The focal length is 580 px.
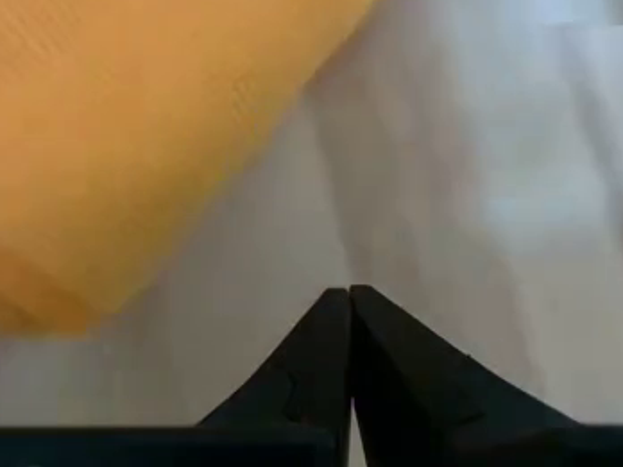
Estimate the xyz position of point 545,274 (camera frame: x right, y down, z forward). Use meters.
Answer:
(0.064, 0.011, 0.162)

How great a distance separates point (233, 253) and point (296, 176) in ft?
0.079

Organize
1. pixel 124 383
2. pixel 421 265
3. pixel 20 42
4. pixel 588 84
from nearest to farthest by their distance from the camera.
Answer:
pixel 20 42 < pixel 124 383 < pixel 421 265 < pixel 588 84

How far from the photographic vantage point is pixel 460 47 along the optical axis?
0.541 feet

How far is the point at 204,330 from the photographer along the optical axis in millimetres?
123

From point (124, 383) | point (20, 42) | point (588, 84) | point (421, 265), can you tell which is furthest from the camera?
point (588, 84)

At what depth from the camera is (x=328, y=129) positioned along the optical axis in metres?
0.143

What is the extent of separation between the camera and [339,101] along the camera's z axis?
146 millimetres

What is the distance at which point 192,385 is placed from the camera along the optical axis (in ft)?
0.394

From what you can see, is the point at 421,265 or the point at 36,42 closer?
the point at 36,42

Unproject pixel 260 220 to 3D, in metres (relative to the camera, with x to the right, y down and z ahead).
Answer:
(-0.012, -0.003, 0.132)

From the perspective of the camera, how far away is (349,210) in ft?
0.464

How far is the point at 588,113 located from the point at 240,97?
0.127 meters

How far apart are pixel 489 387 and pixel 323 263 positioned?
7.2 centimetres

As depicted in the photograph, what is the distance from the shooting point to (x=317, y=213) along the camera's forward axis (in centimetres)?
13.8

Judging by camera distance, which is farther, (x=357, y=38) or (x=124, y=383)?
(x=357, y=38)

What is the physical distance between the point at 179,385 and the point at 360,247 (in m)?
0.053

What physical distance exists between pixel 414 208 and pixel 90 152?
0.285 feet

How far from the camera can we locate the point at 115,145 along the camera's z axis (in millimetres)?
88

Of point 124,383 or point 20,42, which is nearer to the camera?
point 20,42

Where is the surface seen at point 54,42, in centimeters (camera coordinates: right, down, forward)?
(-3.8, -2.9, 8.4)

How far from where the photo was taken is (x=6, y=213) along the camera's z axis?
0.081 metres
